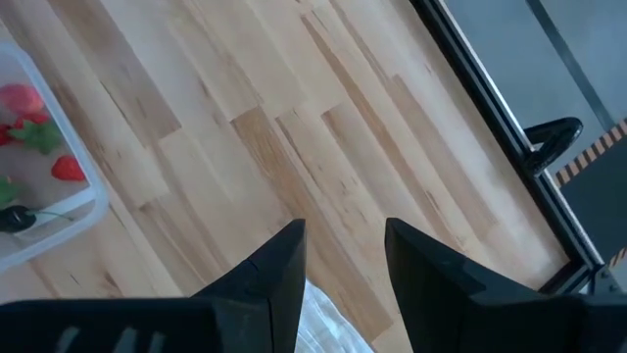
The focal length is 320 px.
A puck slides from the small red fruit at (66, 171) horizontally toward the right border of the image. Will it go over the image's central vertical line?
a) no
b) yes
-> b
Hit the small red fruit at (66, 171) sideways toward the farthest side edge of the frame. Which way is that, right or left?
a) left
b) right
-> b
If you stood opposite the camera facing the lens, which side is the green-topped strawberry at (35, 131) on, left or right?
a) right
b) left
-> a
